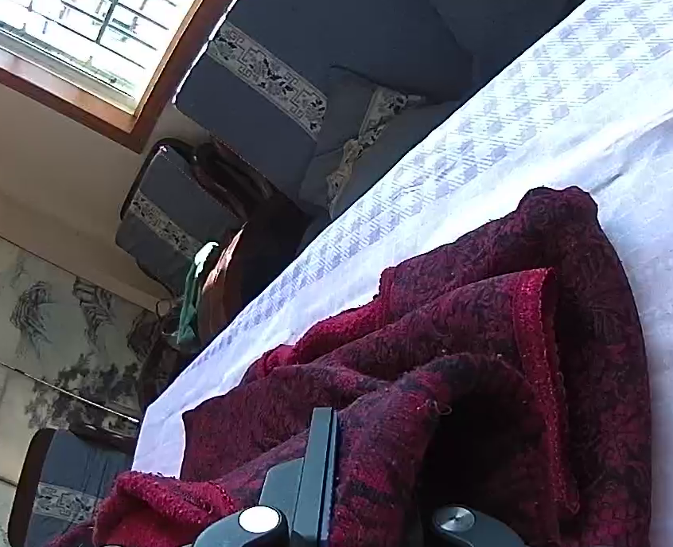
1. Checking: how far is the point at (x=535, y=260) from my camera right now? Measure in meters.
0.188 meters
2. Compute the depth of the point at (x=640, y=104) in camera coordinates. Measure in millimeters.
209 millimeters
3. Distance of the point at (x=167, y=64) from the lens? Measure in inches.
54.0 inches
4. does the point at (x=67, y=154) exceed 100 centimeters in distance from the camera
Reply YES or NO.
YES
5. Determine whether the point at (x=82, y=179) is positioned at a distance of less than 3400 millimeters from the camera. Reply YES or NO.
YES
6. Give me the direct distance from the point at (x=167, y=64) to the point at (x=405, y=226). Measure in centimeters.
131.9 centimeters
